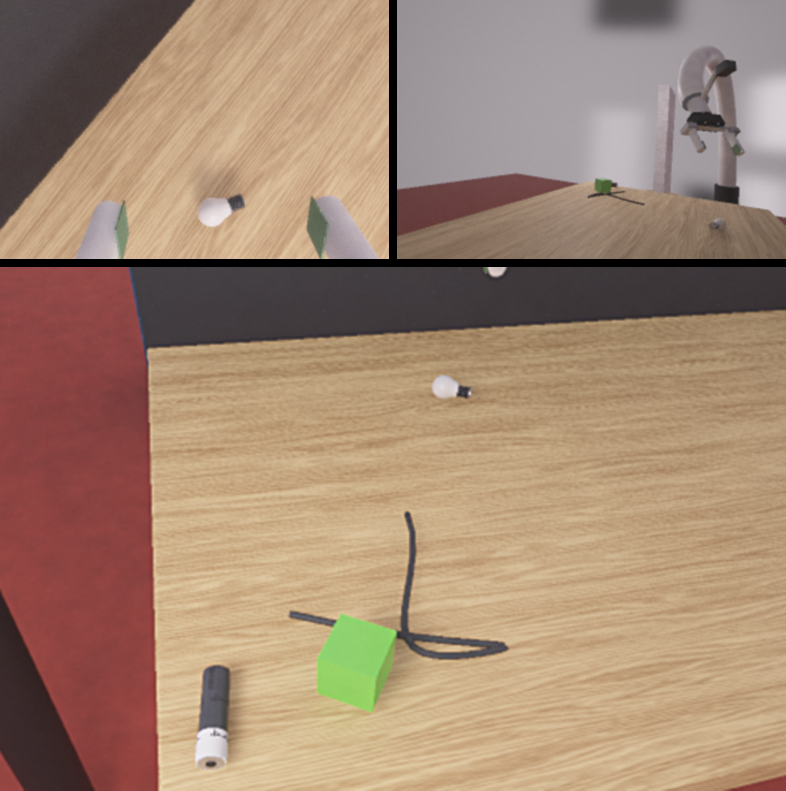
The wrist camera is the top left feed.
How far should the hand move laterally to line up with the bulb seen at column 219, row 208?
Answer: 0.012 meters to the right
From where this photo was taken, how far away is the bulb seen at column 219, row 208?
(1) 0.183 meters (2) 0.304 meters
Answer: (2) 0.304 meters
